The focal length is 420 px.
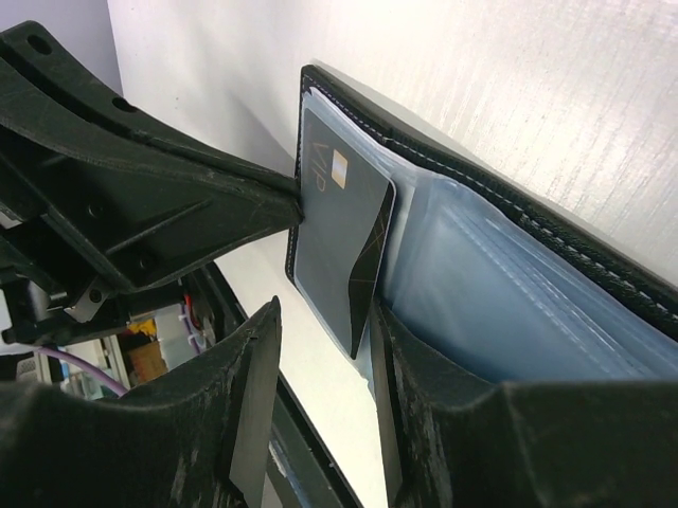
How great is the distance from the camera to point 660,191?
0.235 ft

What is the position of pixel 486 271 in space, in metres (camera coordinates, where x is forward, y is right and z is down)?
(0.098, 0.034, 0.004)

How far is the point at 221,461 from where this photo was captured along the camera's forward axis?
0.075 meters

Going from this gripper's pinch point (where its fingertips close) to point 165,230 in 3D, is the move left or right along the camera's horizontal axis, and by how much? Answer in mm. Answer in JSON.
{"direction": "left", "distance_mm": 66}

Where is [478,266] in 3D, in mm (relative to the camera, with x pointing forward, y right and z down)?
(100, 33, 2)

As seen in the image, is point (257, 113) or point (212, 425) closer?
point (212, 425)

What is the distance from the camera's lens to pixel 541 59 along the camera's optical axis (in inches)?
3.26

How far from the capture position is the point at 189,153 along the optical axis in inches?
6.33

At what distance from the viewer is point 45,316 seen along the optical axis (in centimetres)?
34.0

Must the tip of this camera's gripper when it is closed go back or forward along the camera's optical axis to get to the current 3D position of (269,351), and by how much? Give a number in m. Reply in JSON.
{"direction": "back", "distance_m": 0.027}

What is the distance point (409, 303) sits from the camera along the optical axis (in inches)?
4.99

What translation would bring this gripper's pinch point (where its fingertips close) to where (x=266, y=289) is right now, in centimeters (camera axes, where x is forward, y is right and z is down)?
(10.4, -4.0, 0.1)

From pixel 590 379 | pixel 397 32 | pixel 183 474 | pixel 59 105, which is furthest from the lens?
pixel 59 105

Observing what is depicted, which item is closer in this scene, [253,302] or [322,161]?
[322,161]

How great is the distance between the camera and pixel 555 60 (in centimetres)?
8.1

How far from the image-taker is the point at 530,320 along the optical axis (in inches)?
3.56

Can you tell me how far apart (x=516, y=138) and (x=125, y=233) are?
0.486ft

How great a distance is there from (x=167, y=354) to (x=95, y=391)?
5.260 ft

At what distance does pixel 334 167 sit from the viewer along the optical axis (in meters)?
0.140

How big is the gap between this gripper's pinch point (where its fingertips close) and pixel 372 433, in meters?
0.074

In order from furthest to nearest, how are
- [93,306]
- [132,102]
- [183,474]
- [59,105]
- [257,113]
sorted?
[132,102] → [257,113] → [93,306] → [59,105] → [183,474]

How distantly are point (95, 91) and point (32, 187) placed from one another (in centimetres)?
4.3

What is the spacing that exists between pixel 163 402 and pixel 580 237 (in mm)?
81

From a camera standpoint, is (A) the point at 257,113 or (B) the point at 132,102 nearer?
(A) the point at 257,113

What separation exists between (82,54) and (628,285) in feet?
2.060

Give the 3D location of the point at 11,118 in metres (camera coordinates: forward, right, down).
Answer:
(0.129, -0.104, -0.044)
